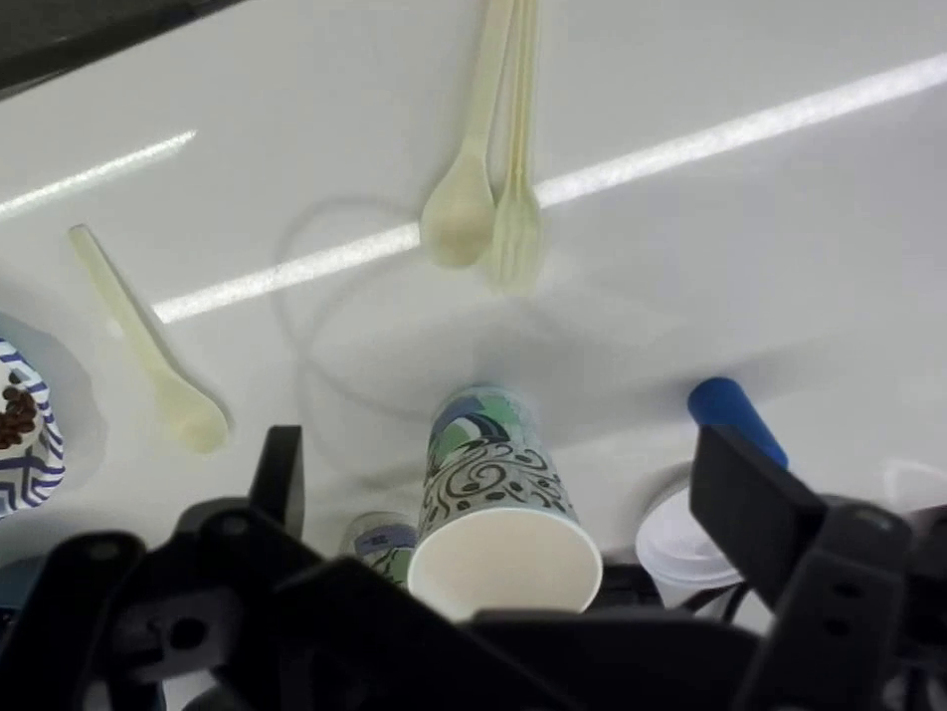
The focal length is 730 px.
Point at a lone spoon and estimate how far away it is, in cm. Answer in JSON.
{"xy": [152, 362], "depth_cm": 41.0}
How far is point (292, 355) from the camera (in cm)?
40.8
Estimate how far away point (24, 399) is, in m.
0.430
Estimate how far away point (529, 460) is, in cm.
34.7
